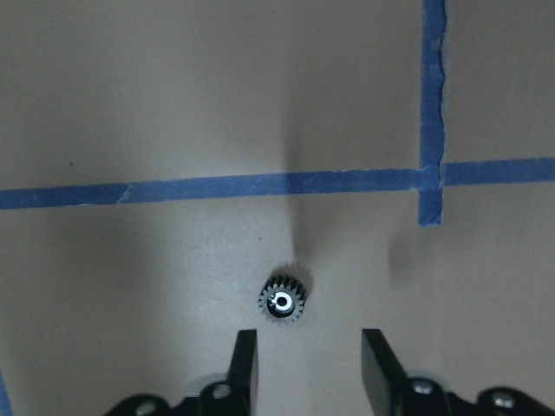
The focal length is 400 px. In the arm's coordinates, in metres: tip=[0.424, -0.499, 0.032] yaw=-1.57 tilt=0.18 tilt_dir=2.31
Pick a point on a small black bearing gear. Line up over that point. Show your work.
Small black bearing gear: pixel (282, 298)
Going straight down, the gripper lands at: (314, 313)
Gap right in the picture ≈ -0.015 m
Gap up in the picture ≈ 0.009 m
Picture right, in the arm's axes = (cos(yaw), sin(yaw)) = (cos(-1.57), sin(-1.57)) = (0.001, -1.000)
Picture up, in the arm's axes = (-sin(yaw), cos(yaw)) = (1.000, 0.001)
Move = gap right × picture right + gap up × picture up = -0.015 × (0.001, -1.000) + 0.009 × (1.000, 0.001) = (0.009, 0.015) m
Goal = tip + move = (0.424, -0.499) + (0.009, 0.015) = (0.433, -0.484) m
Length of the move = √(0.009² + 0.015²) = 0.017 m
Lined up to begin with (within 0.02 m)? 0.017 < 0.02, so yes
